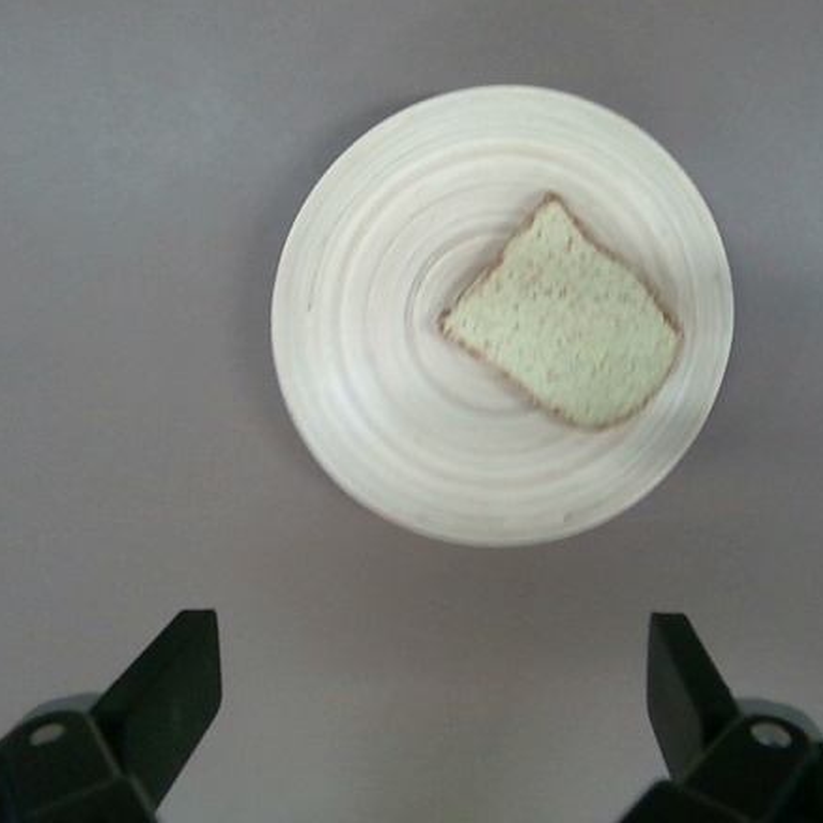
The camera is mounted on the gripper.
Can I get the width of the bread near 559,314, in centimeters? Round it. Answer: 14 cm
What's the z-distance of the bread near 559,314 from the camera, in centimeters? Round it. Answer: 49 cm
